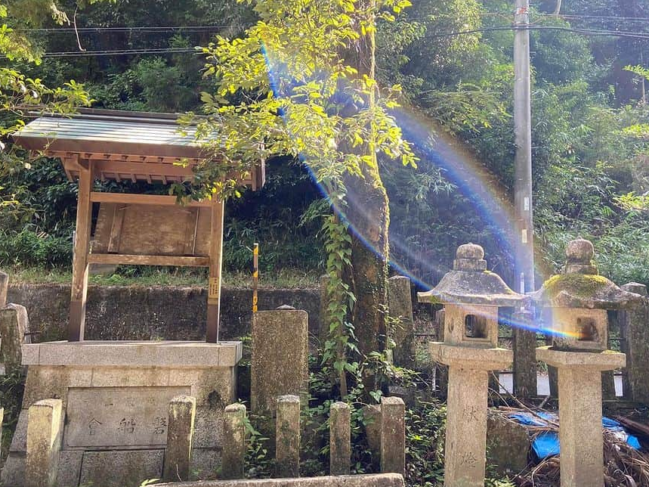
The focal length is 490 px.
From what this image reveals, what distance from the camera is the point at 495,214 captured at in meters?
11.5

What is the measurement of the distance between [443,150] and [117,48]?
9.93 meters

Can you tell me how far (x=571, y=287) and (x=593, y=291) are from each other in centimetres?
16

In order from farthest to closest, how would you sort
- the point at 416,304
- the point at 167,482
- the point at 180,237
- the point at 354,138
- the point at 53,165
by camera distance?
the point at 53,165 → the point at 416,304 → the point at 180,237 → the point at 354,138 → the point at 167,482

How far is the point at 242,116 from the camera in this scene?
4940 mm

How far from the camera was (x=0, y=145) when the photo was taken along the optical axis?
5814mm

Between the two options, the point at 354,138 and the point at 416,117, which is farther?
the point at 416,117

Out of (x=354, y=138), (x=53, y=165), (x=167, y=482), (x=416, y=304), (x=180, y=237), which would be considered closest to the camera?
(x=167, y=482)

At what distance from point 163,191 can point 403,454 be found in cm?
930

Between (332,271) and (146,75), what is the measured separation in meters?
9.51

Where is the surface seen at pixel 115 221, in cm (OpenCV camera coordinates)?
(-244, -26, 589)

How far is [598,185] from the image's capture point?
570 inches

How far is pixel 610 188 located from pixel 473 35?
22.5 ft

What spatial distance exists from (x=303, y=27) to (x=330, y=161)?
139 cm

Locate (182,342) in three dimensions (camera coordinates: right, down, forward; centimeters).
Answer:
(-173, 122, 606)

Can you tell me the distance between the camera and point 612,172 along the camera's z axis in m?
15.4

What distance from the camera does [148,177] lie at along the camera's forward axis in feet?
20.2

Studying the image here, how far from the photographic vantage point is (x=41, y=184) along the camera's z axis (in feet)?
43.4

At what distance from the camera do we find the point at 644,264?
10.4 metres

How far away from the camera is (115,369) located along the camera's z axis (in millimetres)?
5094

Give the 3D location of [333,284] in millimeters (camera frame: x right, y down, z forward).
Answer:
(99, 427, 5020)

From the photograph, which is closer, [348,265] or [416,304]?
[348,265]

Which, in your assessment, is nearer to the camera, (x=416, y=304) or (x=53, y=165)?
(x=416, y=304)
